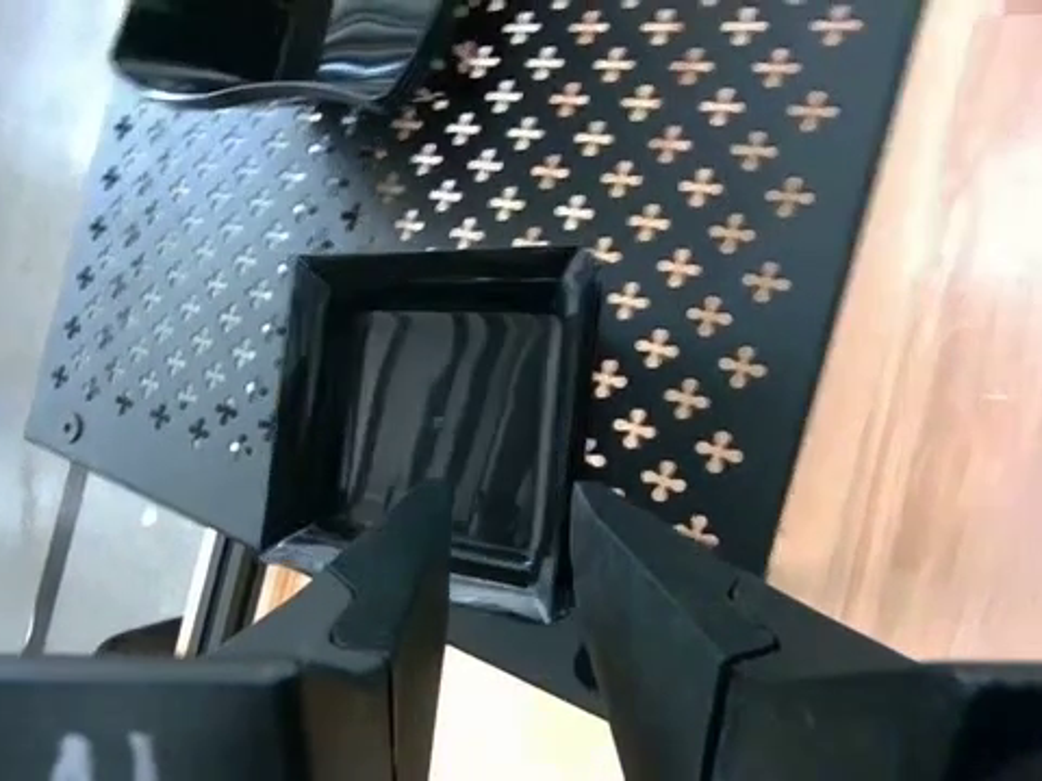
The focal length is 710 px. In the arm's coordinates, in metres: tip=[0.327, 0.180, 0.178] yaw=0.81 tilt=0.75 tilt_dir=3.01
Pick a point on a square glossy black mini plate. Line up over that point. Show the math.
Square glossy black mini plate: at (439, 337)
Spot straight below the gripper: (556, 523)
Offset right in the image ≈ -0.023 m
Offset up in the image ≈ 0.037 m
Image right, in the arm's axes = (cos(yaw), sin(yaw)) = (cos(0.81), sin(0.81)) = (0.689, 0.724)
Image up, in the arm's axes = (-sin(yaw), cos(yaw)) = (-0.724, 0.689)
Move = offset right × image right + offset up × image up = -0.023 × (0.689, 0.724) + 0.037 × (-0.724, 0.689) = (-0.043, 0.009) m
Goal = tip + move = (0.327, 0.180) + (-0.043, 0.009) = (0.284, 0.189) m
Length of the move = √((-0.043)² + 0.009²) = 0.044 m
Already lined up (within 0.02 m)? 0.044 ≥ 0.02, so no
